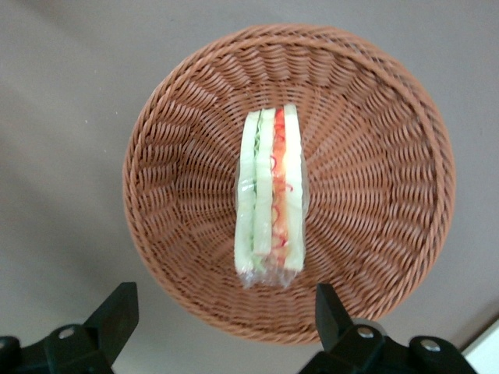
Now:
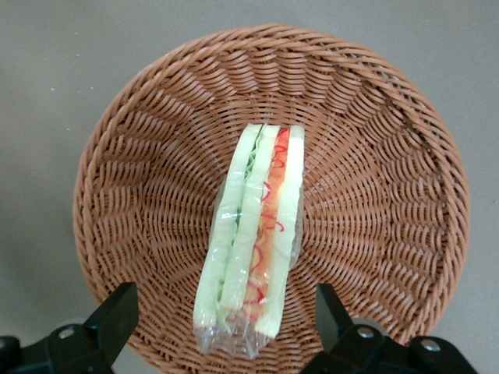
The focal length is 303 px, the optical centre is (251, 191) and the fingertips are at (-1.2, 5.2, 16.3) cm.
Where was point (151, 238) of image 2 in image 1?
[190, 226]
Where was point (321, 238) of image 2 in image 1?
[331, 196]
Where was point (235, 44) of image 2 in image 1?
[223, 50]
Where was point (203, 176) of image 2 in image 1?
[221, 164]
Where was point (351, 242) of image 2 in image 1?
[358, 194]
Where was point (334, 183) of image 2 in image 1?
[332, 146]
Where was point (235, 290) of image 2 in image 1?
[263, 239]
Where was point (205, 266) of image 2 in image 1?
[237, 229]
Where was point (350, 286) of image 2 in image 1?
[365, 231]
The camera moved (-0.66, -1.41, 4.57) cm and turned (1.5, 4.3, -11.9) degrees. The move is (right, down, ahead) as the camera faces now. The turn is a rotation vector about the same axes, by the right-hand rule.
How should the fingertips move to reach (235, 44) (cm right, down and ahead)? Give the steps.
Same point in image 1: (223, 50)
Lens distortion: small
Without the rotation = (223, 50) rotated by (-1.5, -4.3, 11.9) degrees = (229, 54)
Parallax in y = 54 - 44 = 10 px
Pixels from centre = 54 - 191 = -137 px
Depth = (focal length · move down - pixels from centre · move ahead) / parallax = (303 · (-1.41) - (-137) · 4.57) / 10 = (-427.23 - (-626.09)) / 10 = 198.86 / 10 = 19.9 cm
Right of the camera = (x - centre x) · depth / focal length = (235 - 251) · 19.9 / 303 = -1.1 cm
Down from the camera = (y - centre y) · depth / focal length = (44 - 191) · 19.9 / 303 = -9.7 cm
From the fingertips = (right, down, depth) - fingertips = (-1.1, -9.7, 19.9) - (-1.2, 5.2, 16.3) = (0.1, -14.9, 3.6) cm
Is that point where the fingertips would close? no
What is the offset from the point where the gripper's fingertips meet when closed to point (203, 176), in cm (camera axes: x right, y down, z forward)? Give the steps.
Same point in image 1: (221, 164)
Lens distortion: small
Without the rotation = (221, 164) rotated by (-1.5, -4.3, 11.9) degrees = (204, 164)
Parallax in y = 164 - 176 = -12 px
Pixels from centre = 164 - 191 = -27 px
Depth = (focal length · move down - pixels from centre · move ahead) / parallax = (303 · (-1.41) - (-27) · 4.57) / (-12) = (-427.23 - (-123.39)) / (-12) = -303.84 / (-12) = 25.3 cm
Right of the camera = (x - centre x) · depth / focal length = (203 - 251) · 25.3 / 303 = -4.0 cm
Down from the camera = (y - centre y) · depth / focal length = (176 - 191) · 25.3 / 303 = -1.3 cm
From the fingertips = (right, down, depth) - fingertips = (-4.0, -1.3, 25.3) - (-1.2, 5.2, 16.3) = (-2.8, -6.5, 9.0) cm
Is that point where the fingertips would close? no
